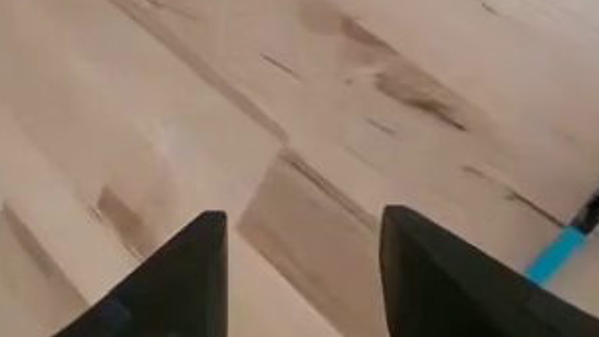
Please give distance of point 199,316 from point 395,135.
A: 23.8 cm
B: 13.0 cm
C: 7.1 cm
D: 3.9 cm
B
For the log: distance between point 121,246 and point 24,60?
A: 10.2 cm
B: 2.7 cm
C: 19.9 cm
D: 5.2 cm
A
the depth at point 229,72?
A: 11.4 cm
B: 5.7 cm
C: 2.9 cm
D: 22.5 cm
D
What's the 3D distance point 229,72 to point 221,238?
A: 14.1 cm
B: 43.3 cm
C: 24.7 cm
A
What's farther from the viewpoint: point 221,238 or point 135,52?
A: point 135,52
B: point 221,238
A
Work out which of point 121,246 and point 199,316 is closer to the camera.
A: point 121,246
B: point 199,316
B
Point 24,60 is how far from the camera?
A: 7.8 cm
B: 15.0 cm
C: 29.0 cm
C
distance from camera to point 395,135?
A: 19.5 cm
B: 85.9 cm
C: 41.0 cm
A
